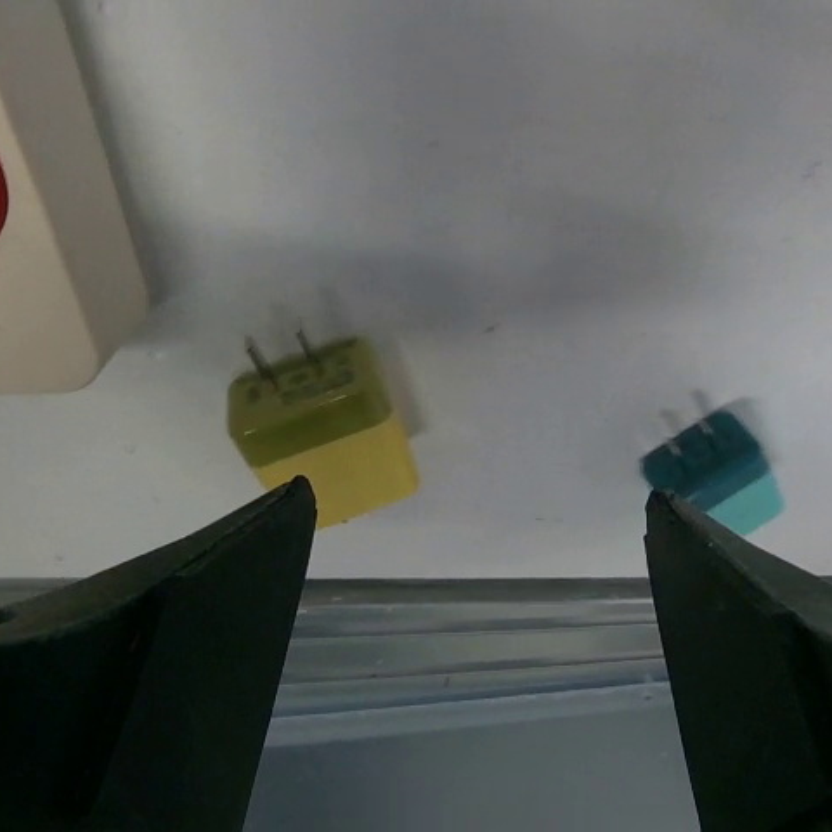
- Which is it for the teal plug near (x=713, y=463) to reach the white power strip: farther from the camera, or closer to it?
- closer
- In the picture, do the jaws of the gripper sit to the left or to the right of the teal plug near (x=713, y=463)?
- left
- If the white power strip were picked up and set down at the yellow plug near (x=312, y=415), which way would it have moved across the image: left or right?
- right
- Starting from the white power strip, which way in the image do you go to reach the teal plug near (x=713, y=463): up or down?
- down
- which way does the yellow plug near (x=312, y=415) move in the image to get to the white power strip, up or down?
- up
